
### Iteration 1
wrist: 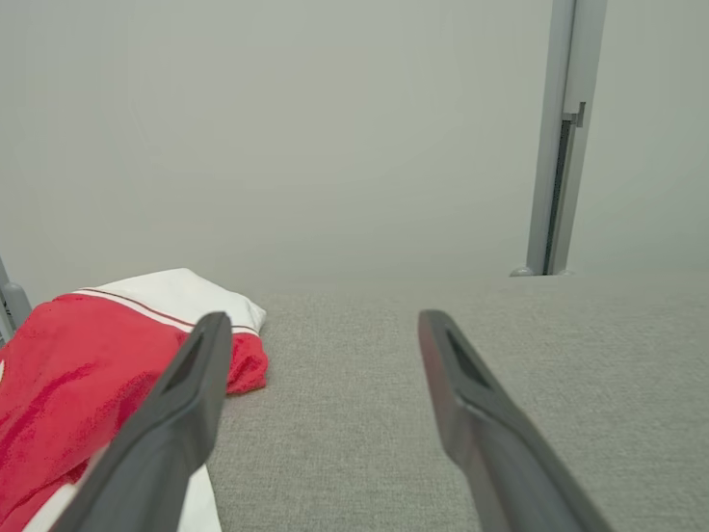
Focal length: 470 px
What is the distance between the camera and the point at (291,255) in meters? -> 0.846

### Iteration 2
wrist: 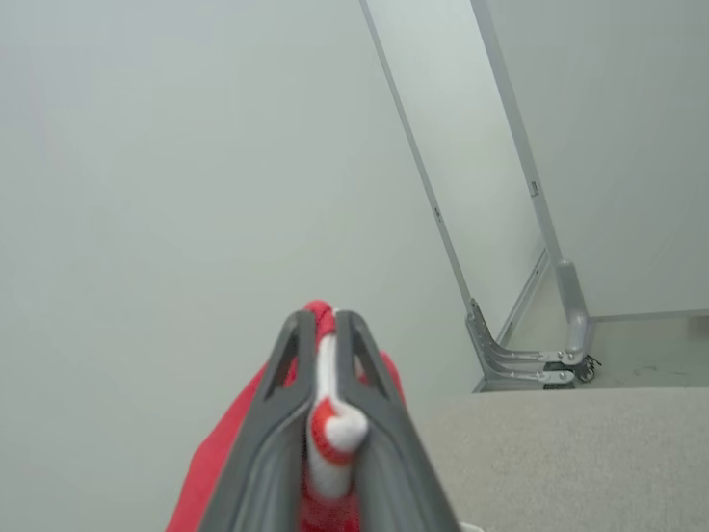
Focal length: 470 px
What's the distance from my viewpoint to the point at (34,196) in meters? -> 0.512
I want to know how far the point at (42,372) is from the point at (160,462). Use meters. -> 0.186
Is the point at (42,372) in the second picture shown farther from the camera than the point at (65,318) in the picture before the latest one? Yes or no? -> yes
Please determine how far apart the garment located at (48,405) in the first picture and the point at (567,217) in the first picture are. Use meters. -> 0.754
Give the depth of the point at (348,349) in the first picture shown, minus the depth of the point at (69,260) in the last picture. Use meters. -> -0.174
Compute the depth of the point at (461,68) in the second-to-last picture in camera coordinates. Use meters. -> 0.709
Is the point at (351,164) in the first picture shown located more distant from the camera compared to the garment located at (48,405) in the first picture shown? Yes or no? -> yes
